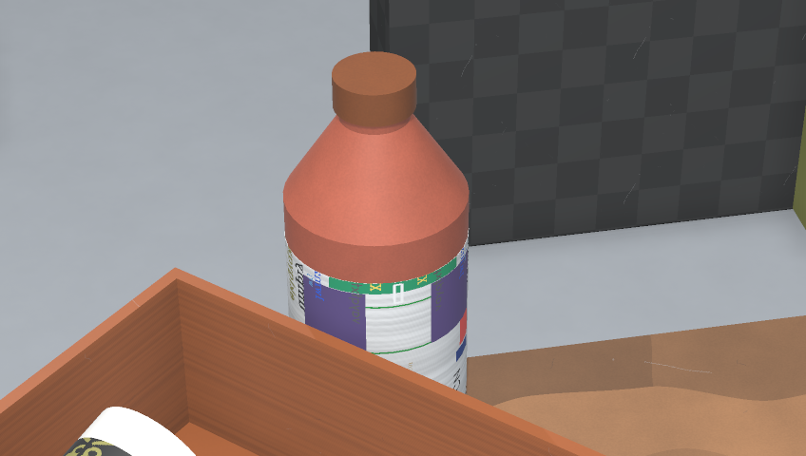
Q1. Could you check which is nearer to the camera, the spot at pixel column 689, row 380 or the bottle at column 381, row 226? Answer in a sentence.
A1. The bottle at column 381, row 226 is closer to the camera.

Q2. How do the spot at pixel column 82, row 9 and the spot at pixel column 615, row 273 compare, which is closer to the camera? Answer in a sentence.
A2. The spot at pixel column 615, row 273 is nearer the lens.

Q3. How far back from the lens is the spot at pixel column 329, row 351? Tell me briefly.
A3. 74 centimeters or so.

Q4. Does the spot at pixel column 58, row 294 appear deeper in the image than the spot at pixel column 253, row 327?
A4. yes

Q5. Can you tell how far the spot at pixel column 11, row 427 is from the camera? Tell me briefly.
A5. Approximately 72 centimeters.

